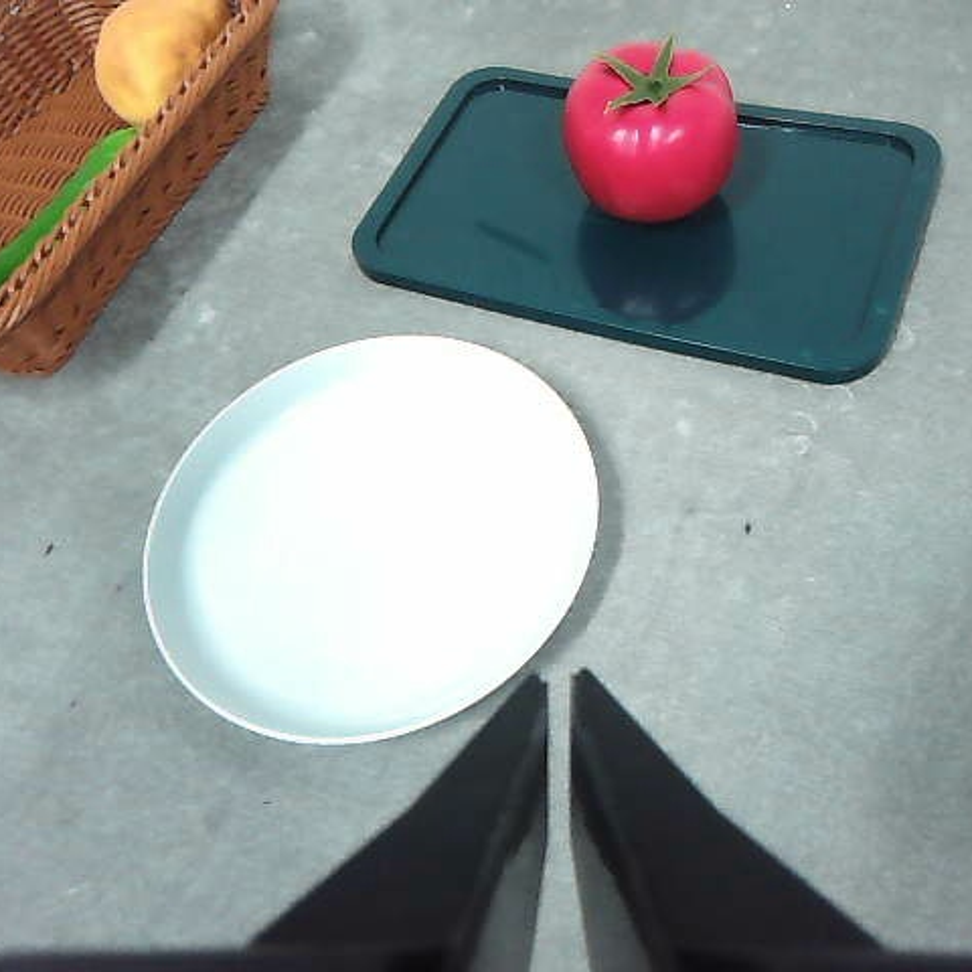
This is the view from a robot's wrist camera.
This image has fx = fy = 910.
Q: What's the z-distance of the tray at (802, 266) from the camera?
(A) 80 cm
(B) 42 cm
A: (B)
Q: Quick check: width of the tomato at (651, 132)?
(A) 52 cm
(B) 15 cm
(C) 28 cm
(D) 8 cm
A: (D)
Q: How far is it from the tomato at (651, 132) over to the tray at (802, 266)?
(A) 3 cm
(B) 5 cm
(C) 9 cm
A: (C)
